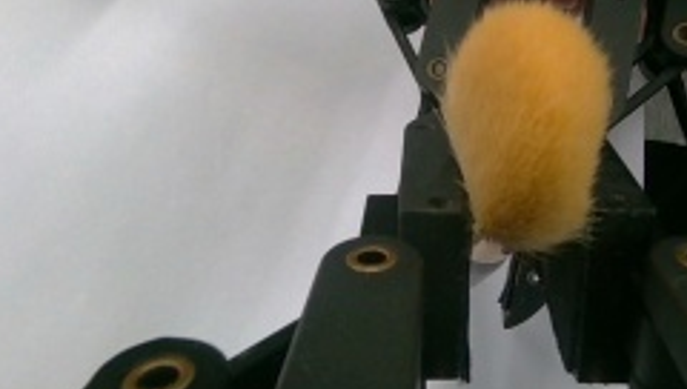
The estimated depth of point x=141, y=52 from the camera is 27.9 centimetres.
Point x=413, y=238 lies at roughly 8.1 centimetres from the camera.
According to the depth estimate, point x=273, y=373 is 7.3 centimetres from the camera.
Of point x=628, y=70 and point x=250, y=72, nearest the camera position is point x=628, y=70.
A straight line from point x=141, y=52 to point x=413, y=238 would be 23.0 centimetres long.
